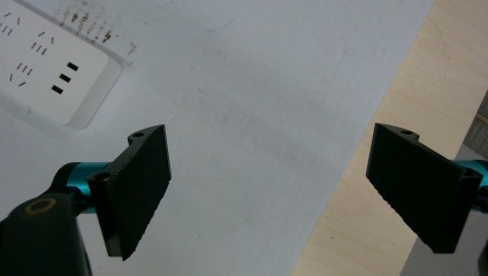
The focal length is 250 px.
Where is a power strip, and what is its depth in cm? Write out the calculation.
Pixel: (60, 74)
Endpoints: (21, 105), (64, 30)
Span in pixels = √((64 - 21)² + (105 - 30)²) = 86 px
Actual span ≈ 8.8 cm
Depth = focal length · actual span / span in pixels = 250 · 8.8 / 86 = 25.6 cm
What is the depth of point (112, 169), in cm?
7.0
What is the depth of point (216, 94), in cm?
28.2
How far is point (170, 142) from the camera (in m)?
0.28
